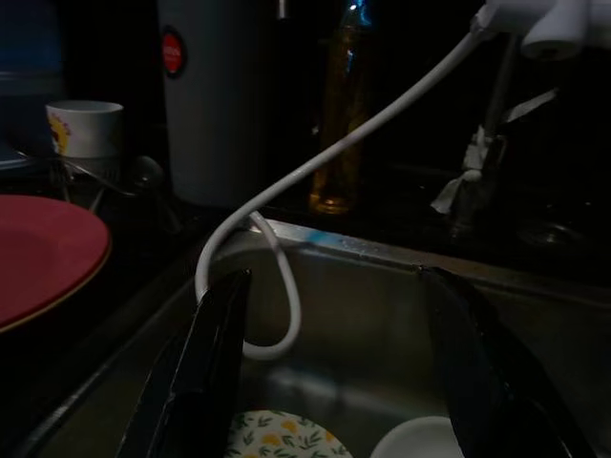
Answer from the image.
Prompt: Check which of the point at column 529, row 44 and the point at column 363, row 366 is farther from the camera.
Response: point at column 363, row 366

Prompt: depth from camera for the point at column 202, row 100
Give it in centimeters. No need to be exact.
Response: 38

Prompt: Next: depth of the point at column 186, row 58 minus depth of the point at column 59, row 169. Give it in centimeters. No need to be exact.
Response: -10

